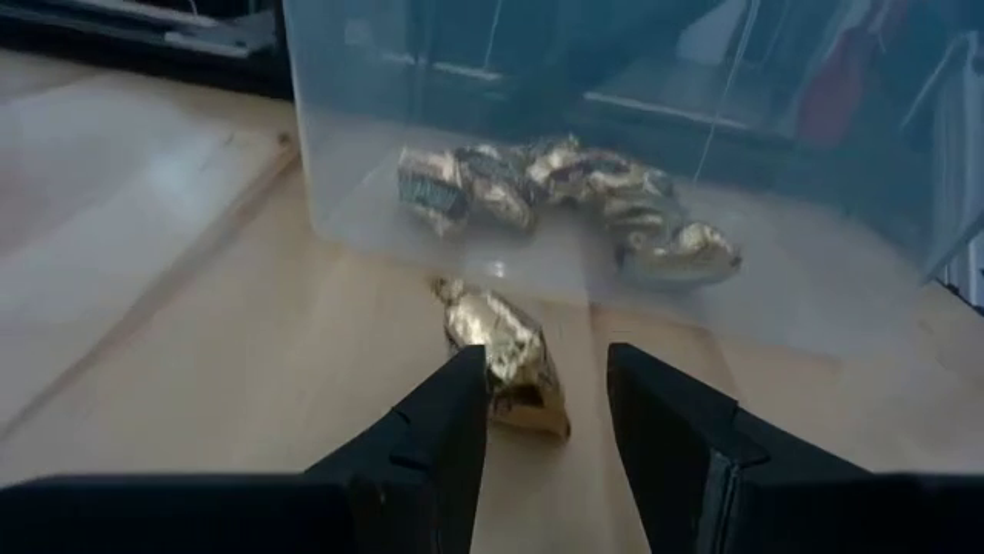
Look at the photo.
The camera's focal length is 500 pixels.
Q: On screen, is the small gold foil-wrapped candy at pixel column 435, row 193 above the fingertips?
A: Yes.
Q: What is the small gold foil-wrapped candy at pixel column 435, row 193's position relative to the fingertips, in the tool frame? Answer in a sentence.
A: Relative to the jaws and in their own frame, the small gold foil-wrapped candy at pixel column 435, row 193 is 3 centimeters left, 2 centimeters up and 10 centimeters forward.
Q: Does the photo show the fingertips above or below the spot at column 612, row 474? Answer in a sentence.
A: In the photo, the fingertips are above the spot at column 612, row 474.
